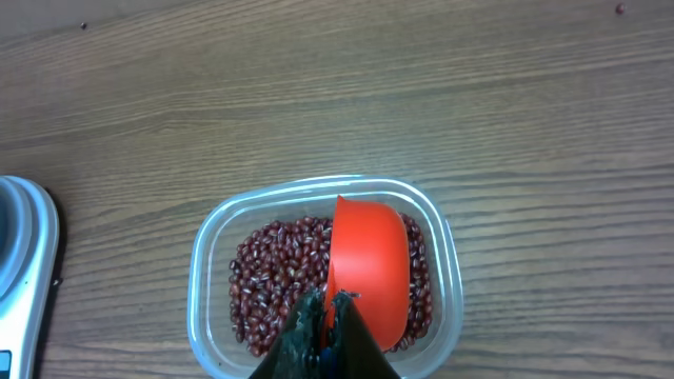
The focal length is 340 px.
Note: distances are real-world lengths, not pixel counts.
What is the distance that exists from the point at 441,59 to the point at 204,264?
0.266m

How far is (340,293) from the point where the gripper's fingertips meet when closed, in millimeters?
8

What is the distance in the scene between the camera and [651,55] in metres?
0.278

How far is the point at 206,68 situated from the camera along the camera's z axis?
367mm

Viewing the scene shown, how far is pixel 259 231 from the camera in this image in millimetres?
253

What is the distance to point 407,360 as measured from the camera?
7.08 inches

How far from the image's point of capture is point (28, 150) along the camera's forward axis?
378 mm

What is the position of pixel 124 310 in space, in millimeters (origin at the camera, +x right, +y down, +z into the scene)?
(-180, 106, 292)

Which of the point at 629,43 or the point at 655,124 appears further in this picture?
the point at 629,43

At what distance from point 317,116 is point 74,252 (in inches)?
10.40

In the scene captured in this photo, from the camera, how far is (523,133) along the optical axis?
277mm

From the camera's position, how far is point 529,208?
0.256 m

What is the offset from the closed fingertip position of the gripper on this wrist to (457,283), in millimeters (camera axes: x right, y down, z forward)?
(66, 17, 88)

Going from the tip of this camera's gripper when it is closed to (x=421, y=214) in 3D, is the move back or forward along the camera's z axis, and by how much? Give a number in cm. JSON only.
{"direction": "forward", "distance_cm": 11.1}

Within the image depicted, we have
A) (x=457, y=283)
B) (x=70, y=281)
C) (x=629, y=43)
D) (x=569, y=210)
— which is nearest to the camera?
(x=457, y=283)

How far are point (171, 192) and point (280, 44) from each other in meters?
0.186

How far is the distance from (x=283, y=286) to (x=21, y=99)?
42.6 cm

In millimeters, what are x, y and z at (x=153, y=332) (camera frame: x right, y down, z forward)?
(-150, 120, 281)

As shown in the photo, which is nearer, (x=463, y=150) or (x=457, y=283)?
(x=457, y=283)

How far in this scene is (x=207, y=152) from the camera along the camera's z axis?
330 millimetres

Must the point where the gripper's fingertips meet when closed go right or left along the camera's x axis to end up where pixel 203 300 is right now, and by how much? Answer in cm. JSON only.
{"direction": "left", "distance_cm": 8.0}

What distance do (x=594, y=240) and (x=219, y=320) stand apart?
26.4 centimetres

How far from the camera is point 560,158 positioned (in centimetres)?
26.4

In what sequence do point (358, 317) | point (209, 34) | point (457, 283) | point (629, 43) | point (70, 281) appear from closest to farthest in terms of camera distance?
point (358, 317) → point (457, 283) → point (629, 43) → point (70, 281) → point (209, 34)

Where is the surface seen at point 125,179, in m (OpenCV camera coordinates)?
(-0.207, -0.008, 0.338)

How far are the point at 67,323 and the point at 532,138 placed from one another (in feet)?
1.398
